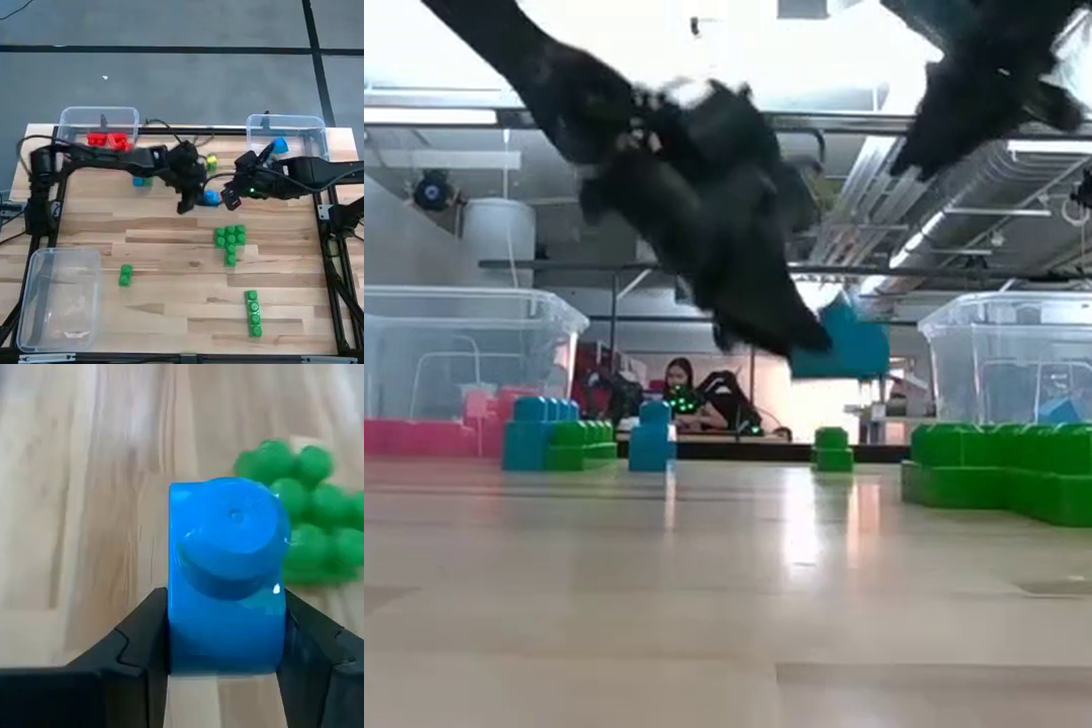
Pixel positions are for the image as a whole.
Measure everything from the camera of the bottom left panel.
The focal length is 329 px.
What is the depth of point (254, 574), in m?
0.076
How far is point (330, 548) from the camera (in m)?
0.202
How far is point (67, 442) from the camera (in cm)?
22.0
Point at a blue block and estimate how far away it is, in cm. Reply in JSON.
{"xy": [229, 570], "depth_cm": 7.5}
